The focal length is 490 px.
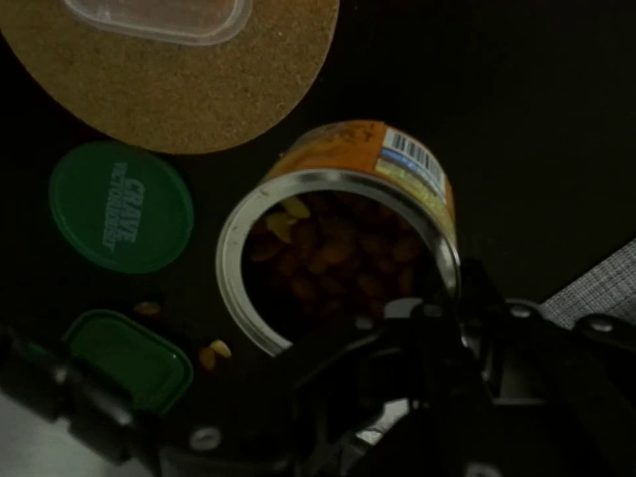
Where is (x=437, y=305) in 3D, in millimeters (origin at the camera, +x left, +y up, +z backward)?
(-33, -18, -130)

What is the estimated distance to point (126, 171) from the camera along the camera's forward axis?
306mm

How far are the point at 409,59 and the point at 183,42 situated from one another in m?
0.115

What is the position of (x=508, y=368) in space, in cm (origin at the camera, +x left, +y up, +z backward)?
(-4.7, -3.2, -11.7)

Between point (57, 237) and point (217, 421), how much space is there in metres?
0.288

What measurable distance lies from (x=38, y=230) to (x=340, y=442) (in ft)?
0.954

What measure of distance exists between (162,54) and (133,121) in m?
0.043

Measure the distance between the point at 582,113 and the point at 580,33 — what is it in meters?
0.042

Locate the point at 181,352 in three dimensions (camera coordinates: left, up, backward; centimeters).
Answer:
(9.8, -8.3, -36.1)

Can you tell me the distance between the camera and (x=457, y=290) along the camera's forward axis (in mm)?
153

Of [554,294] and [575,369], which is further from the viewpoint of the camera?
[554,294]

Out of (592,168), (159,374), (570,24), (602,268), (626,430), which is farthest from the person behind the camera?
(159,374)

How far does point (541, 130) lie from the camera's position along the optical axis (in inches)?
10.48

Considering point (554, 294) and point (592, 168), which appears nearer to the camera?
point (592, 168)

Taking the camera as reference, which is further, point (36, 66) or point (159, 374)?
point (159, 374)

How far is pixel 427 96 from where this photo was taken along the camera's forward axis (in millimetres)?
266

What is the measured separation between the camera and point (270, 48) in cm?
26.3

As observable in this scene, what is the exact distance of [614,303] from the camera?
30.2cm

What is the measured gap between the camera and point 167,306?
34.8 cm

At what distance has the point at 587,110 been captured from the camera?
258 millimetres

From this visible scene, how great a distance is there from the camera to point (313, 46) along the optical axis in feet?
0.854

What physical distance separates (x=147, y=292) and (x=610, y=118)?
1.016 ft

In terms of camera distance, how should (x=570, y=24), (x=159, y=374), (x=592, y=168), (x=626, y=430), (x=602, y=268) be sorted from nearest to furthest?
(x=626, y=430) < (x=570, y=24) < (x=592, y=168) < (x=602, y=268) < (x=159, y=374)
